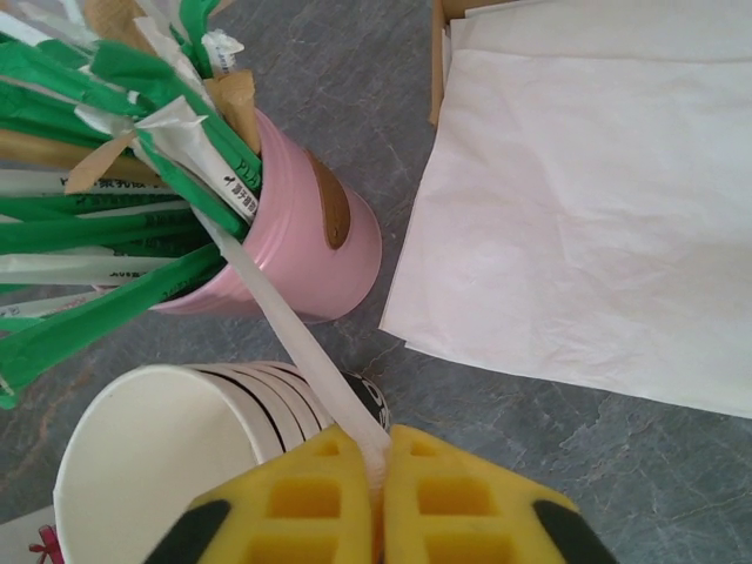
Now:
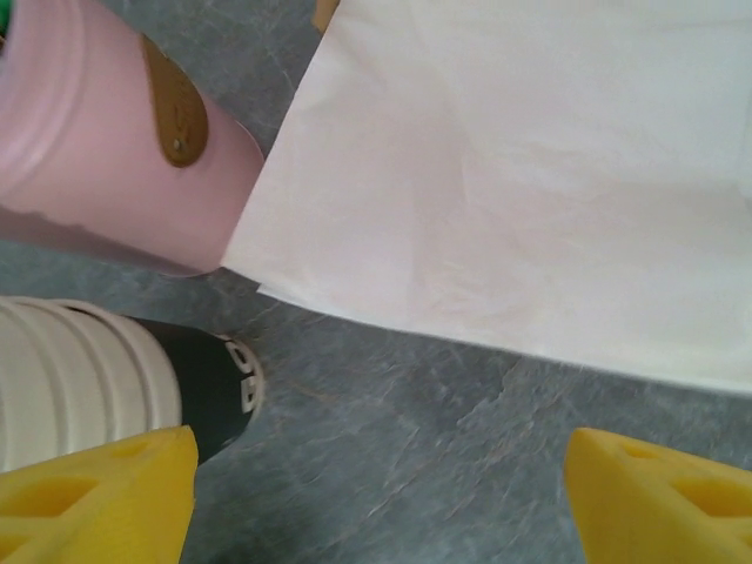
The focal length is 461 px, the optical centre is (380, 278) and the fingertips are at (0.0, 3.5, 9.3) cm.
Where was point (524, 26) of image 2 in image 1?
[604, 107]
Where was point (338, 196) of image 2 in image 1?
[464, 267]
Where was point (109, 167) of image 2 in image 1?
[298, 260]
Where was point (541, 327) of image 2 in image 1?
[643, 373]
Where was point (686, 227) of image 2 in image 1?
out of view
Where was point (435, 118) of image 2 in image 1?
[534, 192]
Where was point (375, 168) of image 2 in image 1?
[490, 241]
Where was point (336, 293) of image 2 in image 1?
[469, 347]
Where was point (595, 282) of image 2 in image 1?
[686, 335]
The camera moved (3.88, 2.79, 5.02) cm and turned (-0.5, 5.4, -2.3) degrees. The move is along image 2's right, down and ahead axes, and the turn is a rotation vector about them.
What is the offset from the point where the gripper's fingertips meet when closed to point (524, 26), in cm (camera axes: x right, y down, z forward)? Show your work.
Match in image 1: (604, 107)
Lens distortion: small
Without the rotation = (604, 107) rotated by (0.5, -5.4, 2.3) degrees = (559, 117)
Parallax in y = 117 − 26 = 91 px
Pixels from centre = 117 − 278 = -161 px
Depth = (focal length × move down − pixels from centre × move ahead) ÷ parallax = (461 × 2.79 − (-161) × 5.02) ÷ 91 = (1286.19 − (-808.22)) ÷ 91 = 2094.41 ÷ 91 = 23.0 cm
Right of the camera ≈ 7.3 cm
Down from the camera ≈ -12.7 cm
Offset = (right, down, depth) − fingertips = (7.3, -12.7, 23.0) − (0.0, 3.5, 9.3) = (7.3, -16.2, 13.7) cm
Between the fingers? no
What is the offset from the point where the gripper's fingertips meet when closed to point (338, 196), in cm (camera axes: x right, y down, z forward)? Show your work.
Match in image 1: (464, 267)
Lens distortion: small
Without the rotation = (464, 267) rotated by (0.5, -5.4, 2.3) degrees = (420, 266)
Parallax in x = 420 − 338 = 82 px
Pixels from centre = 420 − 380 = 40 px
Depth = (focal length × move right − pixels from centre × move ahead) ÷ parallax = (461 × 3.88 − 40 × 5.02) ÷ 82 = (1788.68 − 200.8) ÷ 82 = 1587.88 ÷ 82 = 19.4 cm
Right of the camera = (x − centre x) × depth ÷ focal length = (338 − 380) × 19.4 ÷ 461 = -1.8 cm
Down from the camera = (y − centre y) × depth ÷ focal length = (196 − 278) × 19.4 ÷ 461 = -3.5 cm
Offset = (right, down, depth) − fingertips = (-1.8, -3.5, 19.4) − (0.0, 3.5, 9.3) = (-1.8, -7.0, 10.1) cm
Between the fingers? no
